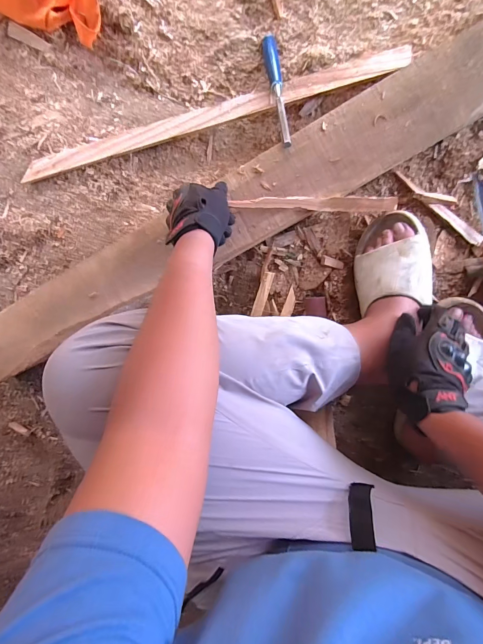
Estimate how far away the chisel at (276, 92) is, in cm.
54.7
